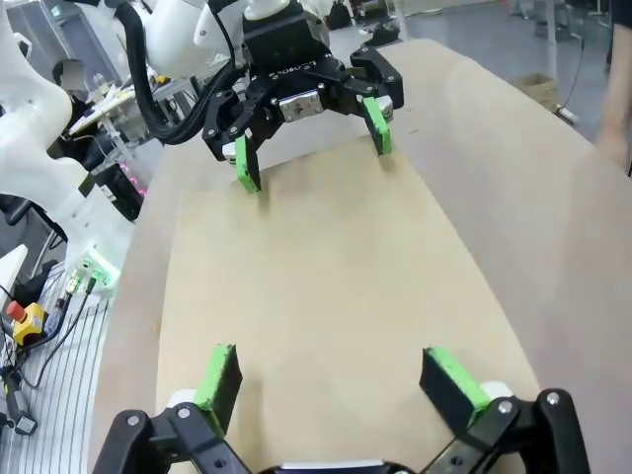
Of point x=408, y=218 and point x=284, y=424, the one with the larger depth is point x=408, y=218.
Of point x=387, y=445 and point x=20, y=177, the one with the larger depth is point x=20, y=177.
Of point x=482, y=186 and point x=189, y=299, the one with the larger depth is point x=482, y=186.
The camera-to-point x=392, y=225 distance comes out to 19 centimeters.
